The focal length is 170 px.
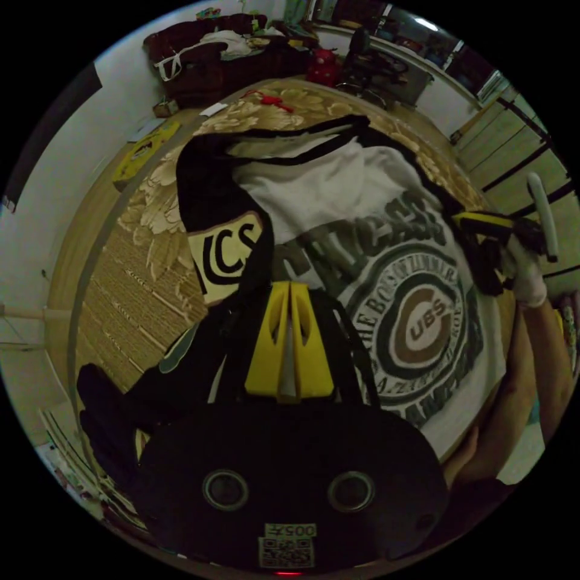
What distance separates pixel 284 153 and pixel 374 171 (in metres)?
0.172

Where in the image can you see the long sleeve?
[362,199]

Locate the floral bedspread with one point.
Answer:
(151, 199)

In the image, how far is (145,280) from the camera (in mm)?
215

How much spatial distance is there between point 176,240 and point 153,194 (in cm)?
13.3

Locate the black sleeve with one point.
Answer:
(206, 199)

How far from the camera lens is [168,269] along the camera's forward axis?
22.1cm

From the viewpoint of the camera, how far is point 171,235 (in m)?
0.225

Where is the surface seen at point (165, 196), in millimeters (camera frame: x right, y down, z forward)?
(-233, -180, 227)

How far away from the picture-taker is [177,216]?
0.228 meters

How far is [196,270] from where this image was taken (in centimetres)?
22.0

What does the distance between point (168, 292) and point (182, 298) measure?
0.029m

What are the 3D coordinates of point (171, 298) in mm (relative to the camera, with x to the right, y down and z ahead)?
(-181, 4, 218)

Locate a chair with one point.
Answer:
(369, 60)

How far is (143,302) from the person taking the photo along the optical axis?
0.212 meters

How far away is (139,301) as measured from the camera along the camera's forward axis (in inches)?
8.33

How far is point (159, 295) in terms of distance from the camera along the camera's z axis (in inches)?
8.53

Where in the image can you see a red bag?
(323,67)

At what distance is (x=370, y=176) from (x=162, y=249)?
38.4 centimetres
